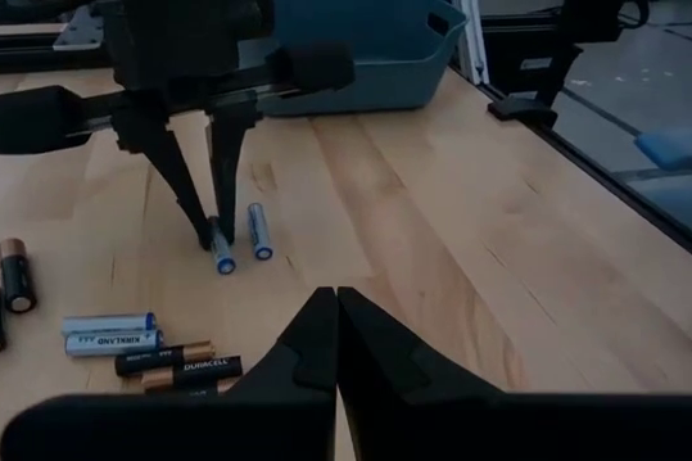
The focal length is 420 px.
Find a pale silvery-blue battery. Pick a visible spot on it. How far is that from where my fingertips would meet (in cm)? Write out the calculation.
Where the fingertips would meet: pixel (333, 306), depth: about 11.0 cm
Pale silvery-blue battery: pixel (135, 321), depth: about 19.9 cm
Ahead = object depth - fingertip depth = 19.9 - 11.0 = 8.9 cm
Right of the fingertips: about -8.6 cm
Down from the fingertips: about 2.3 cm
Total distance = sqrt(ahead^2 + right^2 + down^2) = sqrt(8.9^2 + (-8.6)^2 + 2.3^2) = 12.6 cm
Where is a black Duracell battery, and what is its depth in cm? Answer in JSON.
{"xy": [16, 275], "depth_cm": 21.5}
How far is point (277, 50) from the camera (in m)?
0.225
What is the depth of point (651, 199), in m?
0.299
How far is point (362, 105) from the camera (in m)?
0.380
